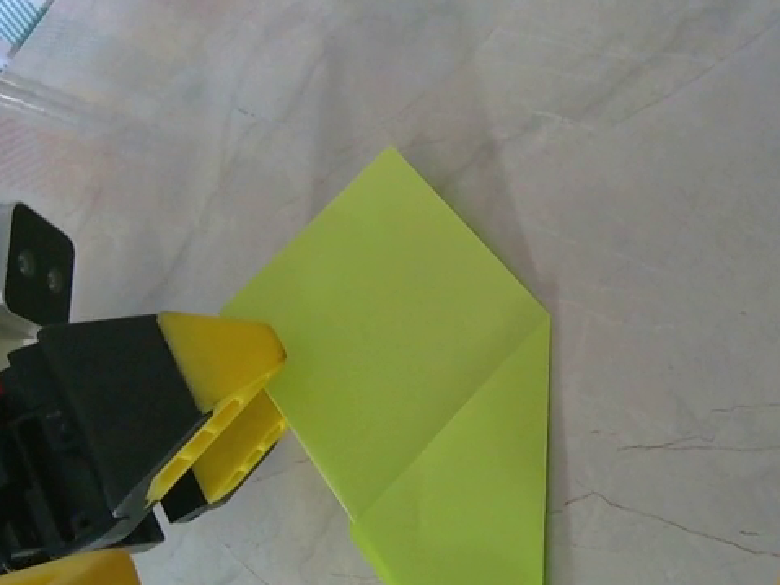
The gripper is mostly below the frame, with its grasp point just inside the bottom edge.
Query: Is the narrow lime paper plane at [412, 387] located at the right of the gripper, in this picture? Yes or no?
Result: no
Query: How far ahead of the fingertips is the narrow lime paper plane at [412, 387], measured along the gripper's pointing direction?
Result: 11.7 cm
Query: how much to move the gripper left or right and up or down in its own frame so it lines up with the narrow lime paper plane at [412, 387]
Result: 1.3 cm left / 3.6 cm down
